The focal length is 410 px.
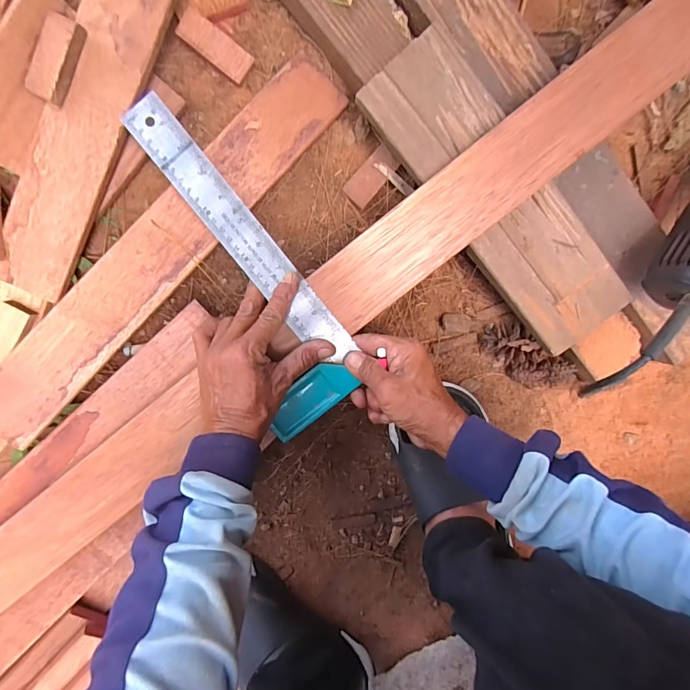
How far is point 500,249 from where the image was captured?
14.78 inches

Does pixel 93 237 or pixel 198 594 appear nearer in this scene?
pixel 198 594

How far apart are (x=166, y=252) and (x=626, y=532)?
1.376 ft

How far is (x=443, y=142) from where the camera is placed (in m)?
0.36

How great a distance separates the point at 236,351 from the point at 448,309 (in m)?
0.23

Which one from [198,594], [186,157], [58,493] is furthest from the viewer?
[58,493]

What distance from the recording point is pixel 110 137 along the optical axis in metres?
0.36

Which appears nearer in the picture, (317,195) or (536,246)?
(536,246)

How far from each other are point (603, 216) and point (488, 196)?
131 mm

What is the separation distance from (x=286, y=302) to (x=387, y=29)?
10.25 inches

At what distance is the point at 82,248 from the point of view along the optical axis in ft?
1.25

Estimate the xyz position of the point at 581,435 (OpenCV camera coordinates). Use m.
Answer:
(0.274, 0.105, 0.470)

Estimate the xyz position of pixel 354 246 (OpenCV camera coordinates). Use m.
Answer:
(0.008, -0.087, 0.360)

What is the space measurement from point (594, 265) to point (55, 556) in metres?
0.58

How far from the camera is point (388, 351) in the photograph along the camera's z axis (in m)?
0.36

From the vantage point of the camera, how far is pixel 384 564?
0.48 metres

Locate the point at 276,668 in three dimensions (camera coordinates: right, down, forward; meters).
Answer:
(-0.067, 0.316, 0.396)

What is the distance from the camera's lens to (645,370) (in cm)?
46.0

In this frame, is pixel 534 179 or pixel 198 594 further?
pixel 534 179

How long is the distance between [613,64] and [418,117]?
6.46 inches

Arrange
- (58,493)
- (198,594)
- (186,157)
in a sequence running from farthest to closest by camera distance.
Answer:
(58,493) > (186,157) > (198,594)

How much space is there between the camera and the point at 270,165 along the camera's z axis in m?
0.39

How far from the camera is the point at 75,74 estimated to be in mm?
346
